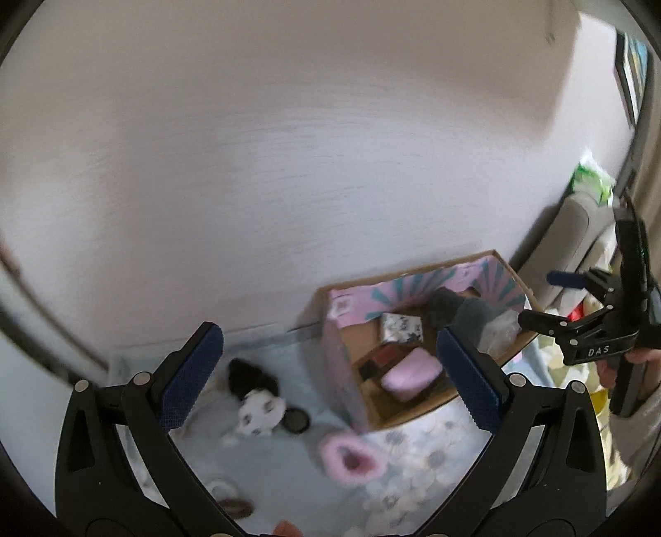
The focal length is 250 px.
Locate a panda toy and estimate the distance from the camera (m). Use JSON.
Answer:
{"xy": [258, 409], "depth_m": 0.216}

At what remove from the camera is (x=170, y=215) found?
15.3cm

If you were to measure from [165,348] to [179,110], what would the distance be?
0.893ft

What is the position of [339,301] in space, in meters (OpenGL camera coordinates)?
(0.009, -0.036, -0.268)

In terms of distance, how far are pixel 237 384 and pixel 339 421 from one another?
12.6 cm

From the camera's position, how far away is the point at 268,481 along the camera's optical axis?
204mm

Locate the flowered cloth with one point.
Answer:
(413, 467)

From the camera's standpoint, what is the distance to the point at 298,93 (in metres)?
0.128

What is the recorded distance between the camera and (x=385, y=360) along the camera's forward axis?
0.304m

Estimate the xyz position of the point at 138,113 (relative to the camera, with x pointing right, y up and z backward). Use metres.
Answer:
(-0.114, 0.091, -0.096)

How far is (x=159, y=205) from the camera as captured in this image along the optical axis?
0.474 feet

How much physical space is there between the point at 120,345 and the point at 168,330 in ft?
0.289

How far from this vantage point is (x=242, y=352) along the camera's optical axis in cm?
29.5

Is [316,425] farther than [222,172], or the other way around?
[316,425]

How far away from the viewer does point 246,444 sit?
0.752ft

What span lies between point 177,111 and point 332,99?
0.317 ft

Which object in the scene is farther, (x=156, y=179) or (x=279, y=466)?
(x=279, y=466)

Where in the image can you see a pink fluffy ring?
(351, 459)

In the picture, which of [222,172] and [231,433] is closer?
[222,172]

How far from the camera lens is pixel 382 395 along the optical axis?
0.283 m
